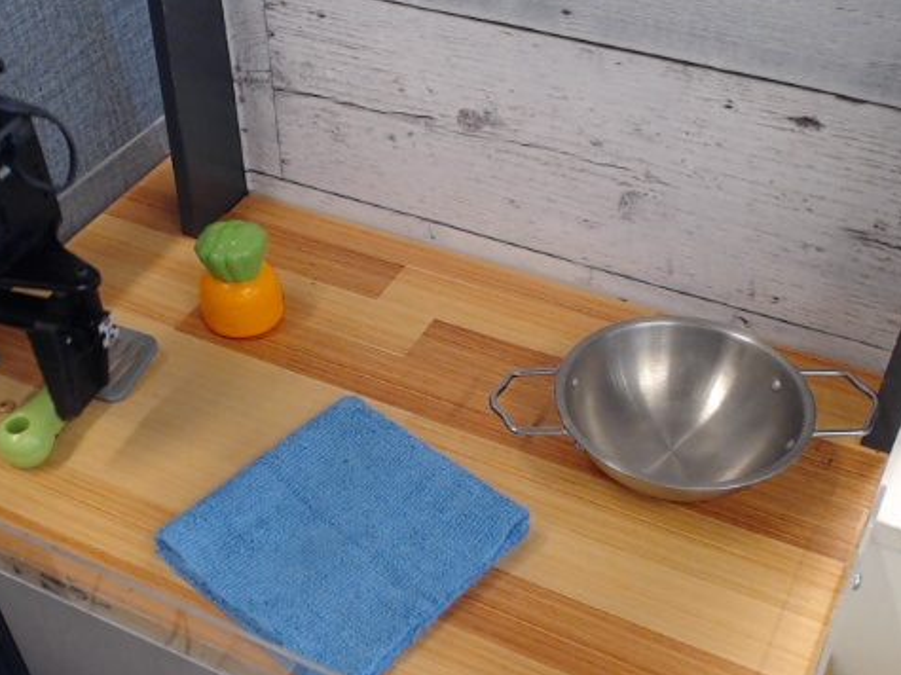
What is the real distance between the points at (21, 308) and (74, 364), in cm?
3.0
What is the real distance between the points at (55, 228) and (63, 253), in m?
0.02
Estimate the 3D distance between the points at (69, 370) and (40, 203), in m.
0.06
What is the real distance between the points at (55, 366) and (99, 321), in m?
0.03
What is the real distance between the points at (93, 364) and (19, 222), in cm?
6.3
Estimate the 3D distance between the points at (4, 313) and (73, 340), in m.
0.03
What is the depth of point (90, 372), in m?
0.46
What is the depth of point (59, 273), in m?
0.42
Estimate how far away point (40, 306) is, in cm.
43.6
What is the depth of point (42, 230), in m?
0.44
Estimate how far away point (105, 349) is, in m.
0.45
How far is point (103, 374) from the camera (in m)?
0.46
